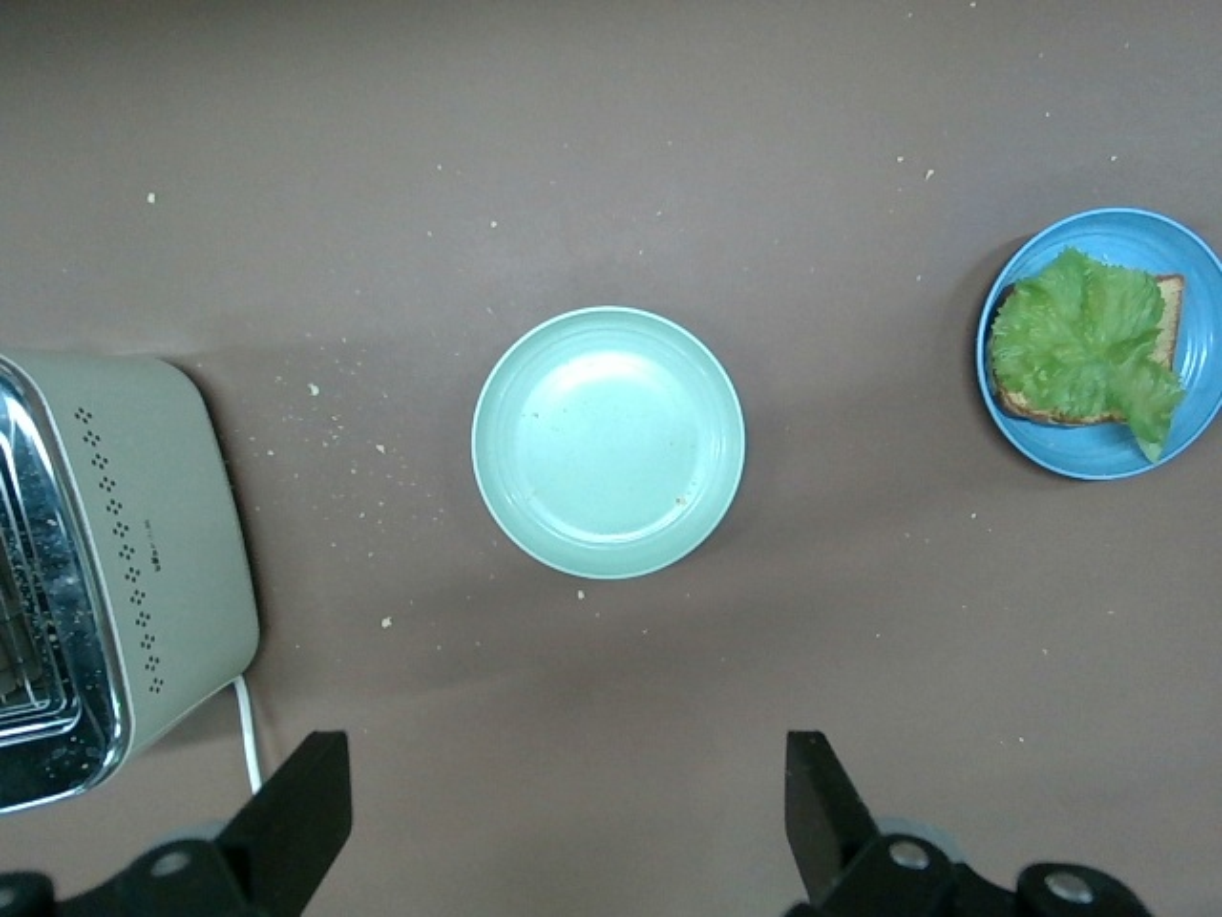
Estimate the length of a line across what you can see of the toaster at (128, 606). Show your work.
True span ≈ 24.7 cm
Edges: (128, 358), (128, 757)
Apparent span = 757 - 358 = 399 px
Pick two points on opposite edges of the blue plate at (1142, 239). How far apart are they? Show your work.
True span ≈ 19.9 cm
Edges: (1098, 211), (1098, 478)
Apparent span = 478 - 211 = 267 px
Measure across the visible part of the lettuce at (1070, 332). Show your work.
True span ≈ 14.0 cm
Edges: (1005, 304), (1178, 379)
Apparent span = √((1178 - 1005)² + (379 - 304)²) = 189 px
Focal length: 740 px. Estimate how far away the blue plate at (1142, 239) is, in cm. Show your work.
Depth = focal length × true span / apparent span = 740 × 19.9 / 267 = 55.2 cm
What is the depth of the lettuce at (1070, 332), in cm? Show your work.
Depth = focal length × true span / apparent span = 740 × 14.0 / 189 = 54.8 cm
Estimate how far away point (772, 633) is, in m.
0.581
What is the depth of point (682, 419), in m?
0.553
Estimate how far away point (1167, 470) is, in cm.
57.8
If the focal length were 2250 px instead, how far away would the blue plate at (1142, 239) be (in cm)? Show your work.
Depth = focal length × true span / apparent span = 2250 × 19.9 / 267 = 167.7 cm
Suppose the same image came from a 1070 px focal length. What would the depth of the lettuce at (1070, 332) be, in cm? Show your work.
Depth = focal length × true span / apparent span = 1070 × 14.0 / 189 = 79.3 cm
